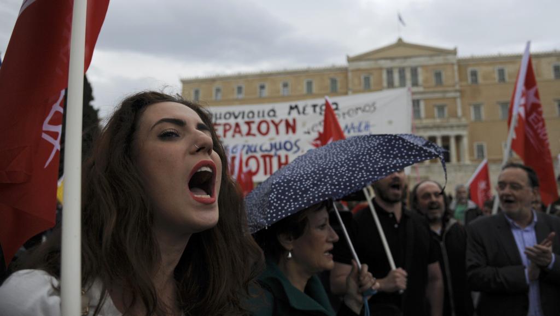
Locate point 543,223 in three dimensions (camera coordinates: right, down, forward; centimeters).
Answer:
(200, 50, 332)

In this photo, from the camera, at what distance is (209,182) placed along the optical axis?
1475 mm

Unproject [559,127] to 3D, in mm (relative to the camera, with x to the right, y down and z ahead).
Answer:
(27366, -2969, 42844)

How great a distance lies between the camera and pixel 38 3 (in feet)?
4.16

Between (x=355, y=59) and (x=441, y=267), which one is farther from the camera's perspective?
(x=355, y=59)

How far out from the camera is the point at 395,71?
4519cm

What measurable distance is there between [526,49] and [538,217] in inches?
114

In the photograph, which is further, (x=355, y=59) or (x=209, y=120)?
(x=355, y=59)

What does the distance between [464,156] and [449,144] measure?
196cm

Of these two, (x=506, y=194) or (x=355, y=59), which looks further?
(x=355, y=59)

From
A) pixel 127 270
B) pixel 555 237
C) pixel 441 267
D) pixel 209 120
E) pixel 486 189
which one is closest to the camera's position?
pixel 127 270

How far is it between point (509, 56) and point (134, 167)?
49.7m

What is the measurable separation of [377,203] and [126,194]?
97.3 inches

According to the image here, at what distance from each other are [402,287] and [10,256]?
2180 millimetres

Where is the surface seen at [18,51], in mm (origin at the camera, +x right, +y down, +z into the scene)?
(-769, -312, 1286)

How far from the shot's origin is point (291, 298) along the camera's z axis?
2.05 m

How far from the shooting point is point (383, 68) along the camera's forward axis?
1786 inches

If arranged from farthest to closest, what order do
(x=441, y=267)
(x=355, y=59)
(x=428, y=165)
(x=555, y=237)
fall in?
(x=355, y=59)
(x=428, y=165)
(x=441, y=267)
(x=555, y=237)

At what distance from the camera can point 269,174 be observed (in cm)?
770

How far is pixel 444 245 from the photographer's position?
4297 mm

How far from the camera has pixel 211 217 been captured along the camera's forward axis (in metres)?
1.38

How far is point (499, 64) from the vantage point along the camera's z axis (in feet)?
144

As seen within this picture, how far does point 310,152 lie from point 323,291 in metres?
0.85
